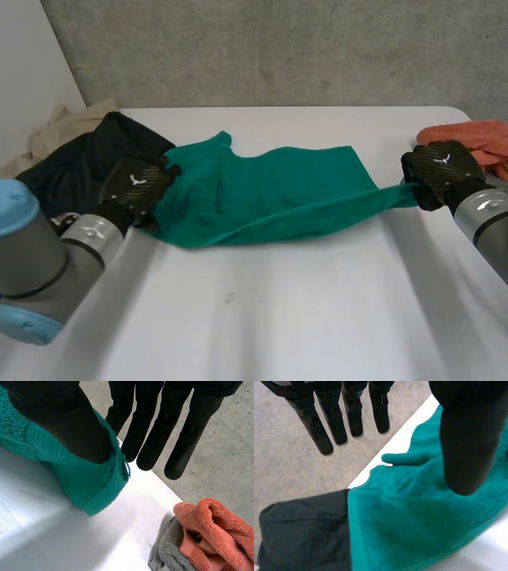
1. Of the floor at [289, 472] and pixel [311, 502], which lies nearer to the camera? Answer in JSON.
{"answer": "pixel [311, 502]"}
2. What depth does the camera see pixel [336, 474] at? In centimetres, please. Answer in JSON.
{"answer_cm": 64.0}
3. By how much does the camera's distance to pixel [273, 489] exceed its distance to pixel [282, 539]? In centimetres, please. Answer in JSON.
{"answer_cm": 32.8}
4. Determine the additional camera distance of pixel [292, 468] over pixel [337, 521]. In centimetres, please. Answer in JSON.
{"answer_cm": 31.0}
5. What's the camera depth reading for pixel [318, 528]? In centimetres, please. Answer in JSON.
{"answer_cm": 23.7}
